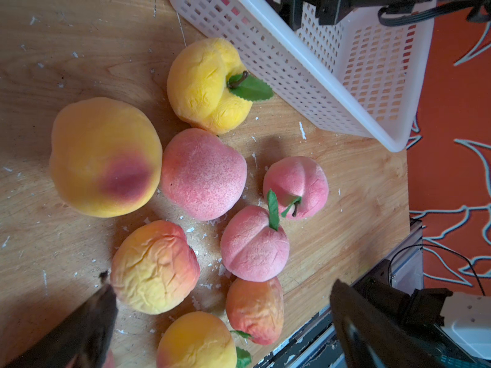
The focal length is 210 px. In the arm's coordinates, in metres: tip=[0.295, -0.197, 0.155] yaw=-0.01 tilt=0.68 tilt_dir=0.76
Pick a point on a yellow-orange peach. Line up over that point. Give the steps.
Yellow-orange peach: at (155, 270)
Spot straight below the gripper: (166, 245)
Gap right in the image ≈ -0.010 m
Gap up in the image ≈ -0.015 m
Image right, in the arm's axes = (cos(yaw), sin(yaw)) = (cos(-0.01), sin(-0.01)) = (1.000, -0.010)
Image up, in the arm's axes = (-sin(yaw), cos(yaw)) = (0.010, 1.000)
Move = gap right × image right + gap up × image up = -0.010 × (1.000, -0.010) + (-0.015) × (0.010, 1.000) = (-0.010, -0.015) m
New position = tip + move = (0.295, -0.197) + (-0.010, -0.015) = (0.285, -0.212) m
Distance to move = √((-0.010)² + (-0.015)²) = 0.018 m
Lined up already (within 0.02 m)? 0.018 < 0.02, so yes
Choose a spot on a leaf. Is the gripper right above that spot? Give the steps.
Leaf: at (271, 197)
Spot straight below the gripper: (166, 245)
Gap right in the image ≈ 0.105 m
Gap up in the image ≈ 0.030 m
Image right, in the arm's axes = (cos(yaw), sin(yaw)) = (cos(-0.01), sin(-0.01)) = (1.000, -0.010)
Image up, in the arm's axes = (-sin(yaw), cos(yaw)) = (0.010, 1.000)
Move = gap right × image right + gap up × image up = 0.105 × (1.000, -0.010) + 0.030 × (0.010, 1.000) = (0.105, 0.029) m
New position = tip + move = (0.295, -0.197) + (0.105, 0.029) = (0.400, -0.168) m
Distance to move = √(0.105² + 0.029²) = 0.109 m
Lined up (within 0.02 m)? 0.109 ≥ 0.02, so no
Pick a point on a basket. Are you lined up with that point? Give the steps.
Basket: at (345, 72)
Spot straight below the gripper: (166, 245)
Gap right in the image ≈ 0.308 m
Gap up in the image ≈ 0.210 m
Image right, in the arm's axes = (cos(yaw), sin(yaw)) = (cos(-0.01), sin(-0.01)) = (1.000, -0.010)
Image up, in the arm's axes = (-sin(yaw), cos(yaw)) = (0.010, 1.000)
Move = gap right × image right + gap up × image up = 0.308 × (1.000, -0.010) + 0.210 × (0.010, 1.000) = (0.310, 0.207) m
New position = tip + move = (0.295, -0.197) + (0.310, 0.207) = (0.605, 0.010) m
Distance to move = √(0.310² + 0.207²) = 0.373 m
Lined up (within 0.02 m)? 0.373 ≥ 0.02, so no
